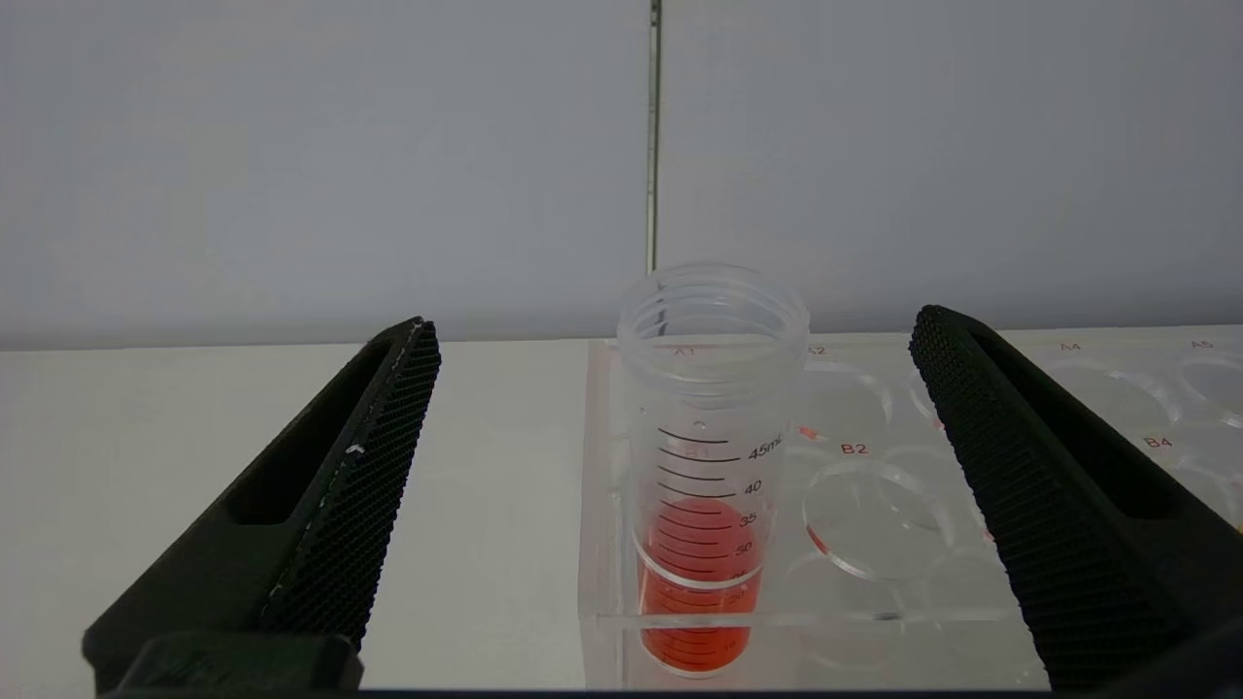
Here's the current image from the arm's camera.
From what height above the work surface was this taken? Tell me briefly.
The camera is at 17.6 centimeters.
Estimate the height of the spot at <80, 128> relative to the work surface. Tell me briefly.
It's 9.8 centimeters up.
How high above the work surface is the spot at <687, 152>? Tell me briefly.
It's 7.9 centimeters up.
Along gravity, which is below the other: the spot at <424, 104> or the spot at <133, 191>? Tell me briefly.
The spot at <133, 191> is lower.
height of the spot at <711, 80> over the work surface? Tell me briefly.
Its height is 10.6 centimeters.
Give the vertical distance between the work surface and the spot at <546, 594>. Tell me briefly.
Its height is 0.0 centimeters.
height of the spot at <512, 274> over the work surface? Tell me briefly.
It's 2.7 centimeters up.
